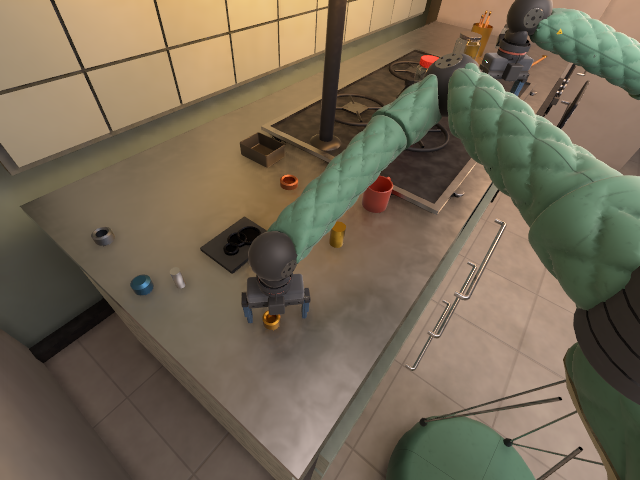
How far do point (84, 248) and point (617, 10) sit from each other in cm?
366.0

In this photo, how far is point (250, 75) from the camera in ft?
4.823

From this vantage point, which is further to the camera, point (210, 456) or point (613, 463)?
point (210, 456)

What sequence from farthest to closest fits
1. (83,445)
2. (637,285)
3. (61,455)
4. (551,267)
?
(83,445), (61,455), (551,267), (637,285)

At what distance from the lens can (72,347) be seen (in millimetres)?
1548

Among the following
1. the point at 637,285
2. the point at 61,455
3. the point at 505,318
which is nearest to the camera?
the point at 637,285

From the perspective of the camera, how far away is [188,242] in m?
0.873

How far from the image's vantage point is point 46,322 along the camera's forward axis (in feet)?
4.889

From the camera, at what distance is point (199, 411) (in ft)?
4.587

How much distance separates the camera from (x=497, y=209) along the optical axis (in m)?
2.451

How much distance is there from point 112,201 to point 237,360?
0.649 metres

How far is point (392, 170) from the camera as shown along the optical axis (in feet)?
3.697

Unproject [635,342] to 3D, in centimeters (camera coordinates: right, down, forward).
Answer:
(28.2, 9.2, 28.7)

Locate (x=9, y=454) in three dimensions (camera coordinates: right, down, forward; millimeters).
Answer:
(-623, 430, 645)

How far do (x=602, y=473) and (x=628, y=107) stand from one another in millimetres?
2803

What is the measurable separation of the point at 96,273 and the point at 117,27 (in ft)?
2.468

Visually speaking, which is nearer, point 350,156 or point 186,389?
point 350,156

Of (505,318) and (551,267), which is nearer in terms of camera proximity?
(551,267)

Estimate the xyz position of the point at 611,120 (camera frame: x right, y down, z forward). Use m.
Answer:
(2.504, -1.027, 2.760)

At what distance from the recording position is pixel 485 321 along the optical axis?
1790 mm

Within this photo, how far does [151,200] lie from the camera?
3.198ft

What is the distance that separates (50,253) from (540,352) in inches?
93.58

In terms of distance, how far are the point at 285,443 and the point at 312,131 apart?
1056mm
